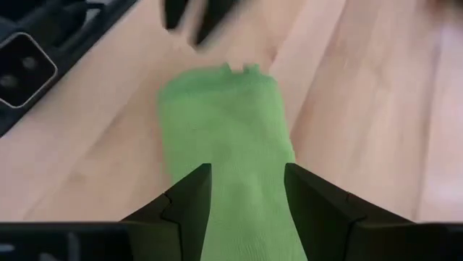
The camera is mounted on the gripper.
Query: Would the gripper have to move left or right to meet the folded green strip seen at (228, 138)?
Result: Left
Query: Along the tool's pointing axis, how far past the tip is the folded green strip seen at (228, 138)?
Result: Approx. 81 millimeters
